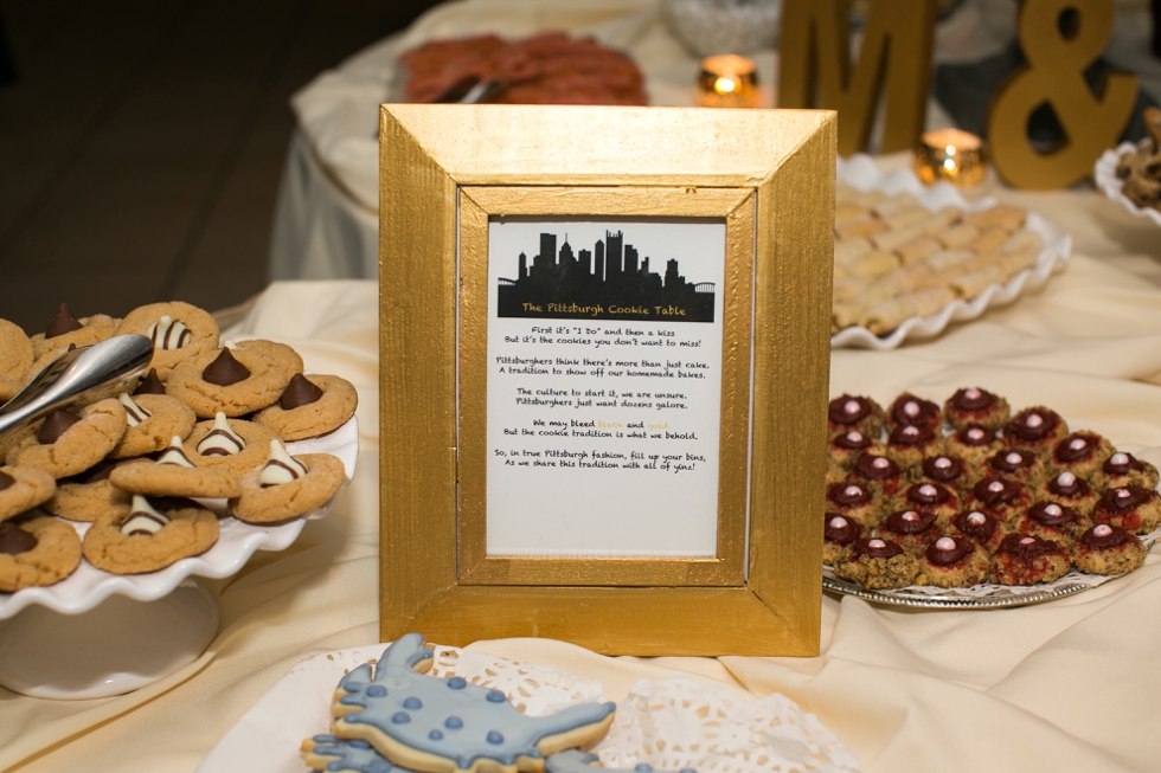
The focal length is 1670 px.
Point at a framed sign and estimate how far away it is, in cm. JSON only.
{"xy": [607, 375], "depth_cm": 87.6}
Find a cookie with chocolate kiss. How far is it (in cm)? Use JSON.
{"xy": [228, 382], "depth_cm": 91.6}
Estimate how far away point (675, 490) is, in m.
0.888
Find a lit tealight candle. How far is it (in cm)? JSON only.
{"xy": [950, 158], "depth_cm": 157.1}
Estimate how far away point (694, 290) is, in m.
0.871
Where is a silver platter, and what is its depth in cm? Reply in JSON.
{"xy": [953, 600], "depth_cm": 92.4}
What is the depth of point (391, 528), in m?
0.888
